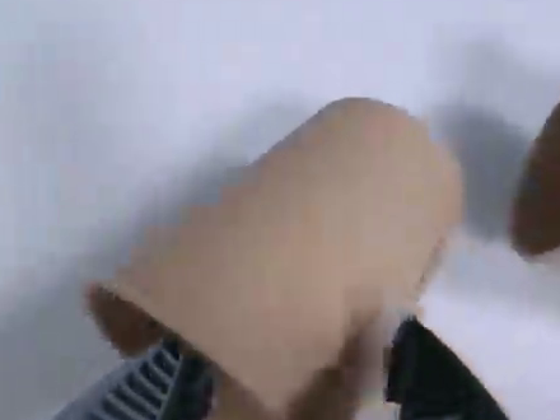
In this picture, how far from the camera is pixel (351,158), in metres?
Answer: ~0.145 m
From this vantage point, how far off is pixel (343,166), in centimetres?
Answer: ~14.2 cm
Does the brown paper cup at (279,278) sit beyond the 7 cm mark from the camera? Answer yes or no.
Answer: yes
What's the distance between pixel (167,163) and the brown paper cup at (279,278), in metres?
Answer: ~0.096 m
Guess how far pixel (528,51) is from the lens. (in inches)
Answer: ~9.3 in
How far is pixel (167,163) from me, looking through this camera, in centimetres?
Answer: ~20.1 cm
